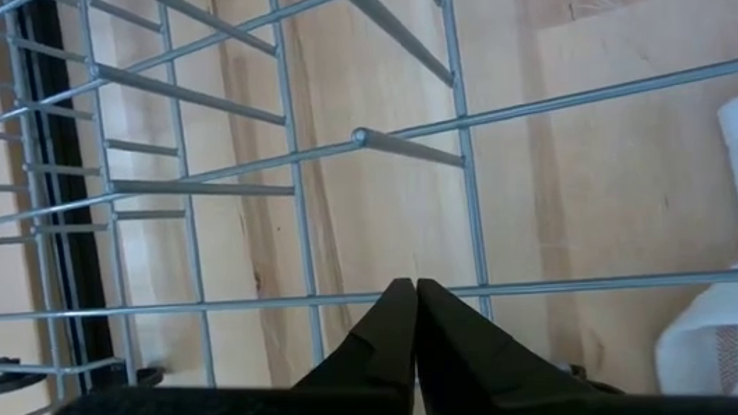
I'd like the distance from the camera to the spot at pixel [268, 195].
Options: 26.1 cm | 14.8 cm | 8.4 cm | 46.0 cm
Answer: 26.1 cm
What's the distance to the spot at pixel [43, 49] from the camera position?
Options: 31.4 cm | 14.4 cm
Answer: 31.4 cm
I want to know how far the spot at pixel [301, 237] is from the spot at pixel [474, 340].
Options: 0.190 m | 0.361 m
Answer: 0.190 m
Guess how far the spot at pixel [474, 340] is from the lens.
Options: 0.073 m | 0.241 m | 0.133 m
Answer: 0.073 m
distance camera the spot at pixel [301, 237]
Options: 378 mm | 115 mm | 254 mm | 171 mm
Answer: 254 mm
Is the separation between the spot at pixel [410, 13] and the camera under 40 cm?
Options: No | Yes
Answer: Yes
